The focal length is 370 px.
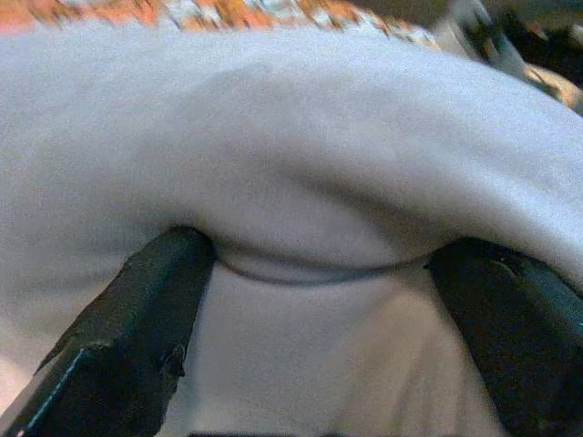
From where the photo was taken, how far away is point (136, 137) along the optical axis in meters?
0.09

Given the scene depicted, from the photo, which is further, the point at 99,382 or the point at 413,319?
the point at 413,319

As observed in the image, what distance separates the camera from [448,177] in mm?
76

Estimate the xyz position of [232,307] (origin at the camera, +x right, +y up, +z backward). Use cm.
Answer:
(-1.5, -2.2, -9.4)

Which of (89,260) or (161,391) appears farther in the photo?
(89,260)

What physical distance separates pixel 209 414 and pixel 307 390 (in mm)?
25

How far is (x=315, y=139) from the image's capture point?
8.3 centimetres

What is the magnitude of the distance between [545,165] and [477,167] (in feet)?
0.05

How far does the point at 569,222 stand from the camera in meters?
0.07

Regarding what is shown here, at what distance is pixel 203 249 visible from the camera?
0.296ft

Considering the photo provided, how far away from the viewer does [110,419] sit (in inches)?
2.34

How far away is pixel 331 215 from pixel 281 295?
0.02 m

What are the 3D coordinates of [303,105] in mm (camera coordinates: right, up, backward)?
(2, 27, -87)

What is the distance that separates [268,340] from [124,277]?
3.8 centimetres

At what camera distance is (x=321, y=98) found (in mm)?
88

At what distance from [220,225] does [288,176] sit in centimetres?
2.0

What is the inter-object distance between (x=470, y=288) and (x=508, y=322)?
0.01 meters

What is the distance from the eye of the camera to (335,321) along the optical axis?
0.09m

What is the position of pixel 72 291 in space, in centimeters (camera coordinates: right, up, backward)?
(-5.8, -1.9, -9.8)

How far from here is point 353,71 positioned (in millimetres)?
93
